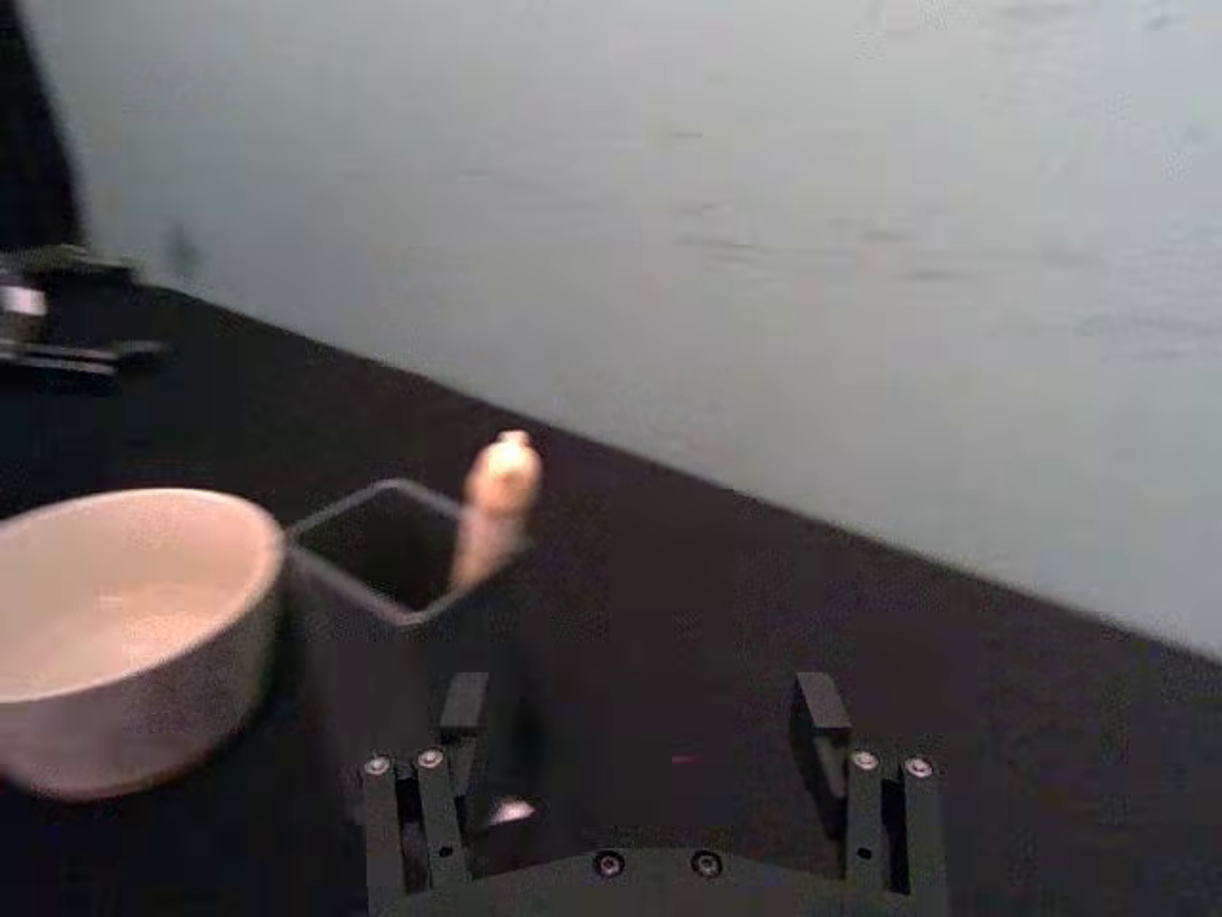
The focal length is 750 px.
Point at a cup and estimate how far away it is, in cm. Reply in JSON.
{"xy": [201, 673], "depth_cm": 27.6}
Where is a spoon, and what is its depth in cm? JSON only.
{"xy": [499, 501], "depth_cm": 21.2}
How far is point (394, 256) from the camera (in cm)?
63.2
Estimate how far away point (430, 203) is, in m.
0.585
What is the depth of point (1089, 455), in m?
0.388
